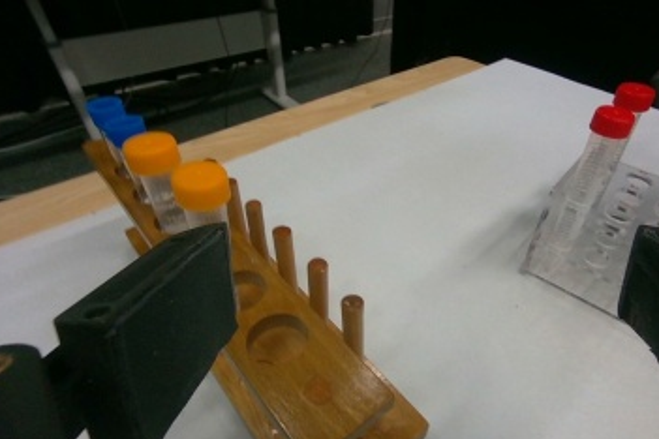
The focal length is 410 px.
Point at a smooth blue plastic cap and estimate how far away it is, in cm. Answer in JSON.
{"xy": [124, 126], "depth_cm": 19.1}
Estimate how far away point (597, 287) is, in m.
0.27
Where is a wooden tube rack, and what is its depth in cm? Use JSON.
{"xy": [314, 398], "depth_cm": 13.6}
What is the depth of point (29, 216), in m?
0.35
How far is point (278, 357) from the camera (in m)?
0.15
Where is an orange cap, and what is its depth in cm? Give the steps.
Position in the image: (199, 179)
Endpoints: (172, 190), (228, 181)
Apparent size = sqrt((228 - 172)^2 + (190 - 181)^2) = 57 px
Real size ≈ 2.1 cm
Depth = focal length * real size / apparent size = 410 * 2.1 / 57 = 15.1 cm
